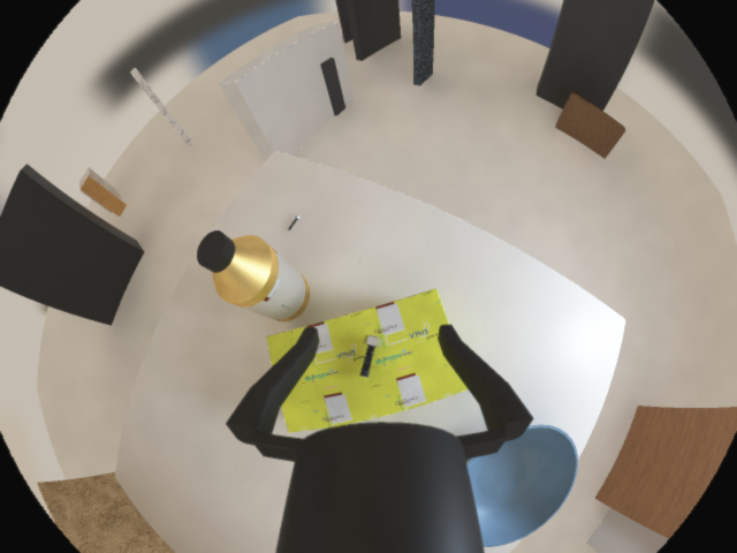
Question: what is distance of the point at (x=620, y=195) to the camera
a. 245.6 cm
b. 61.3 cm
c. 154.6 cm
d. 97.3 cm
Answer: d

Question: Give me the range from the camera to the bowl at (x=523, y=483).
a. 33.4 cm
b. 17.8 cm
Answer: b

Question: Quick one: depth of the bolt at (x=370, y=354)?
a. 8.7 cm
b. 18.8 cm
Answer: b

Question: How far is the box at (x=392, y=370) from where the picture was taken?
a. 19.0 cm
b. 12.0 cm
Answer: a

